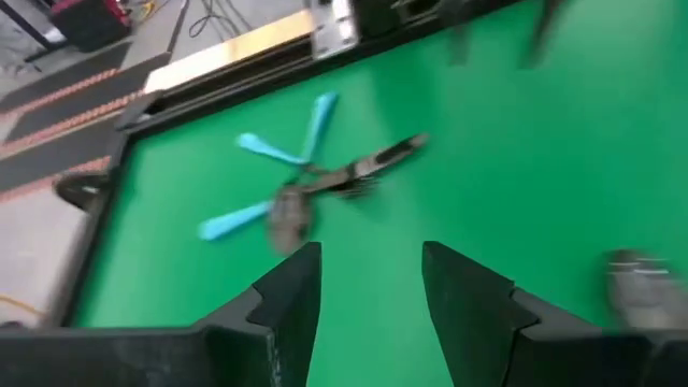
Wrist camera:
Taking the point at (592, 130) as the reference, the point at (485, 80) is farther away by 6.4 cm.
The estimated depth of the point at (89, 343) from the camera is 3.5 cm.
The Euclidean distance from the point at (592, 130) to the point at (485, 80) measures 10.5 cm.
Of the point at (99, 174) and the point at (439, 245), the one sitting further away is the point at (99, 174).
From the lens, the point at (344, 80) is about 39.8 cm away.
Measured in 3D, the distance from the point at (314, 271) to the point at (89, 343) is 5.2 cm.
